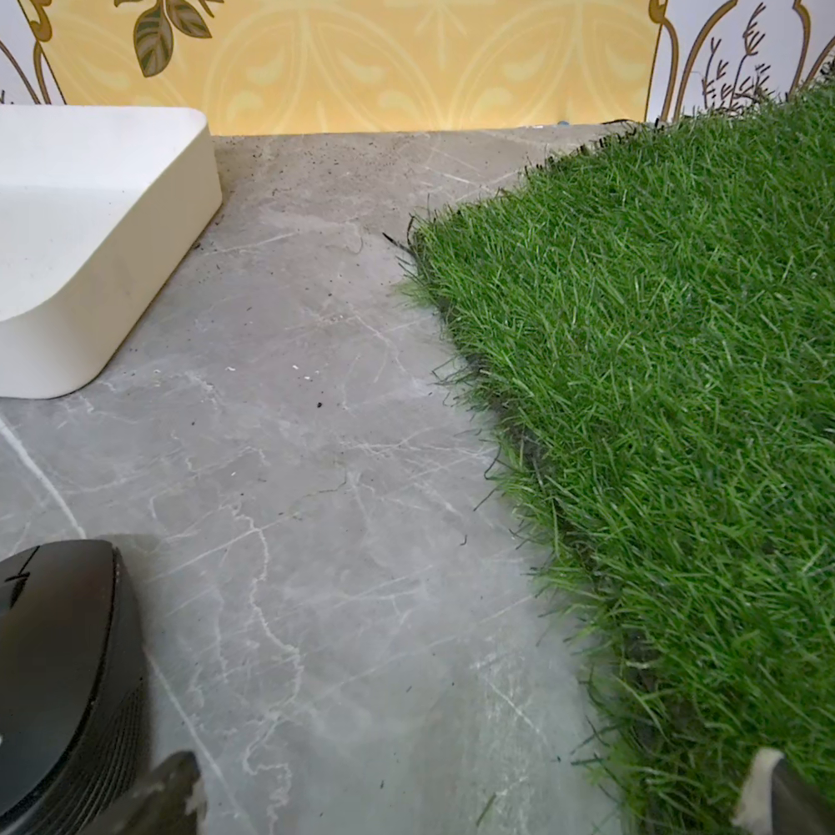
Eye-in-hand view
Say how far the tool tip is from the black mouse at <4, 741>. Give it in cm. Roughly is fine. 11cm
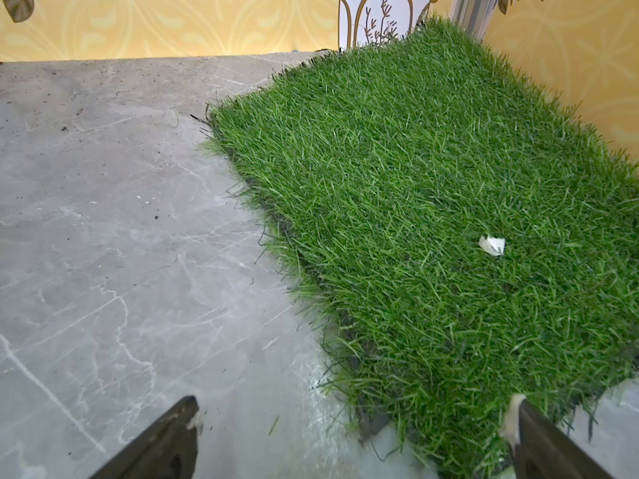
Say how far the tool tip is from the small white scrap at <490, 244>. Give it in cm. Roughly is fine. 15cm
